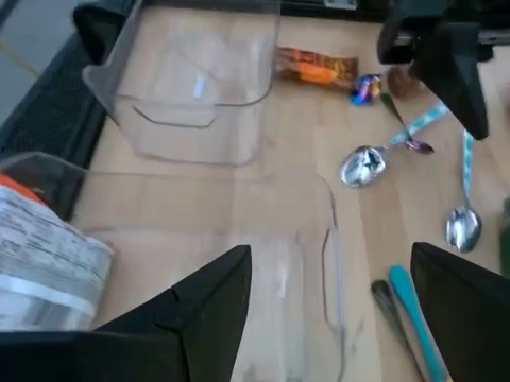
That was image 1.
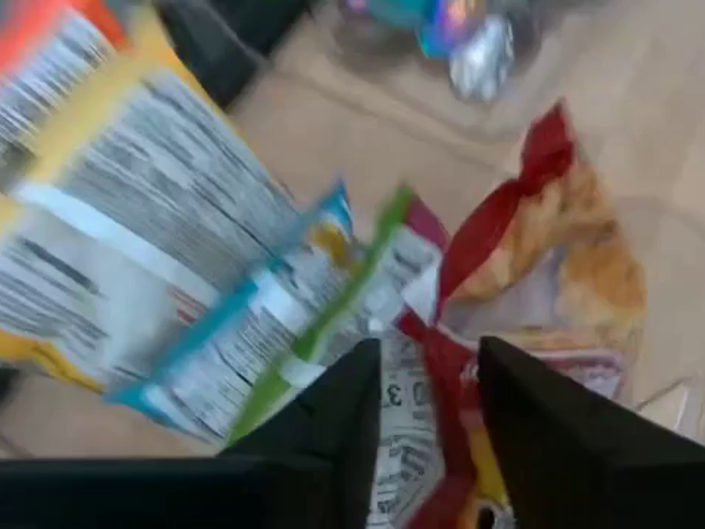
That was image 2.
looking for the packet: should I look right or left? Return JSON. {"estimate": "left"}
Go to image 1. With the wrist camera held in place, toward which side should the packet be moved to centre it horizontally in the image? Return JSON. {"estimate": "right"}
